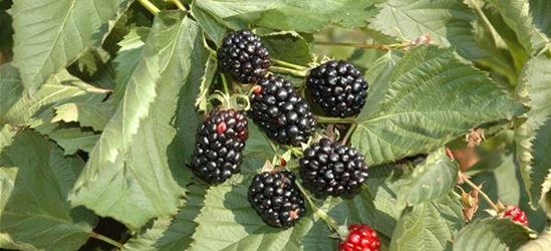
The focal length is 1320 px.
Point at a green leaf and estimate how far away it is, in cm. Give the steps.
Pixel: (149, 131)
Edges: (116, 219), (189, 18)
Apparent size = sqrt((189 - 116)^2 + (219 - 18)^2) = 214 px
True size ≈ 7.5 cm
Depth = focal length * true size / apparent size = 1320 * 7.5 / 214 = 46.3 cm
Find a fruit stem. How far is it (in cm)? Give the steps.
Pixel: (365, 45)
Edges: (314, 42), (408, 44)
Apparent size = sqrt((408 - 314)^2 + (44 - 42)^2) = 94 px
True size ≈ 3.7 cm
Depth = focal length * true size / apparent size = 1320 * 3.7 / 94 = 52.0 cm
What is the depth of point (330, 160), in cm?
46.1
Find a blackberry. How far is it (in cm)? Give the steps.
Pixel: (220, 146)
Edges: (207, 181), (233, 109)
Apparent size = sqrt((233 - 207)^2 + (181 - 109)^2) = 77 px
True size ≈ 2.6 cm
Depth = focal length * true size / apparent size = 1320 * 2.6 / 77 = 44.6 cm
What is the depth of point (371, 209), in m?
0.482
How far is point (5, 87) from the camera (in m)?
0.515
